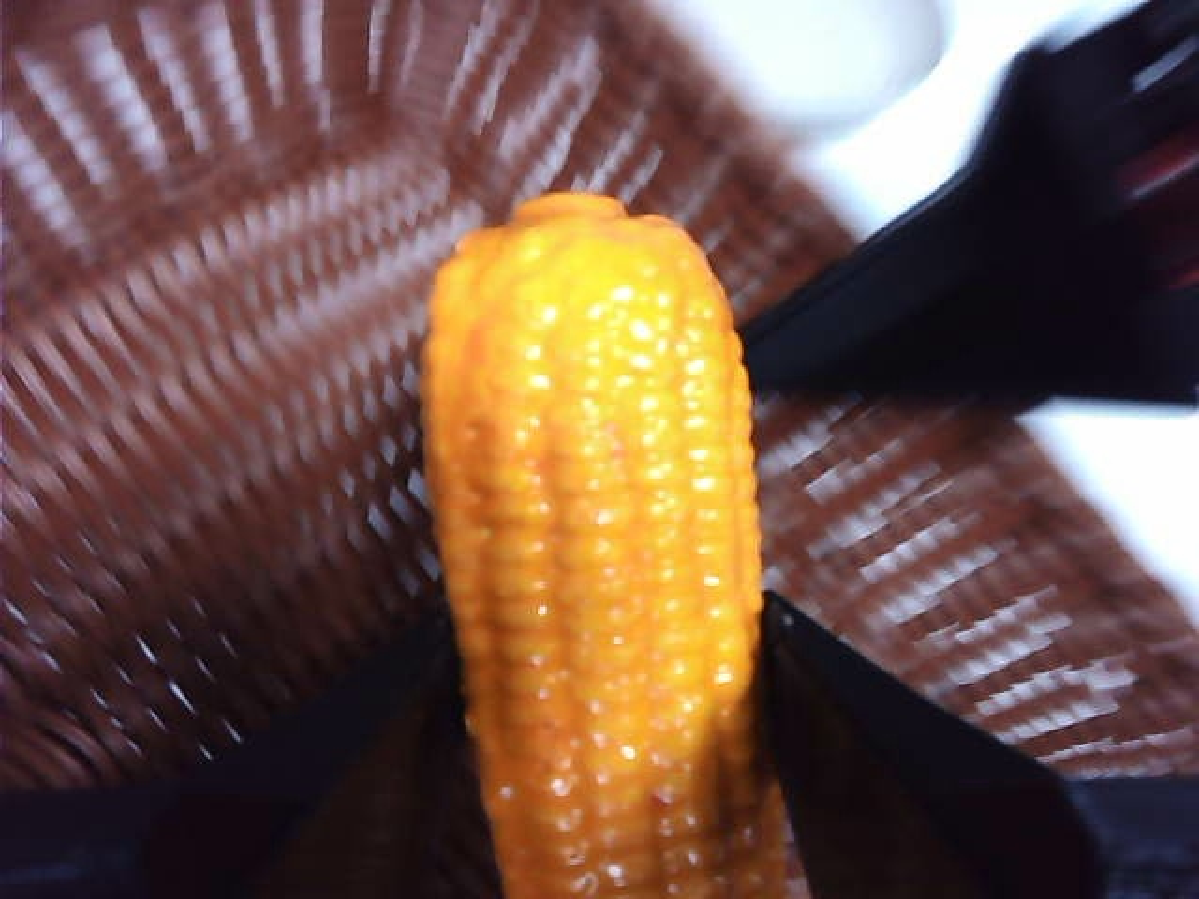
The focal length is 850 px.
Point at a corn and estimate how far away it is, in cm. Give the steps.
Position in the image: (596, 544)
Opposite edges: (443, 563), (759, 538)
Size in the image = √((759 - 443)² + (563 - 538)²) = 317 px
Actual size ≈ 4.3 cm
Depth = focal length × actual size / size in the image = 850 × 4.3 / 317 = 11.5 cm
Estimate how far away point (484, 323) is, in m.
0.106
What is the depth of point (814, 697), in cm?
10.2
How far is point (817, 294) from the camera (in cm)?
17.0
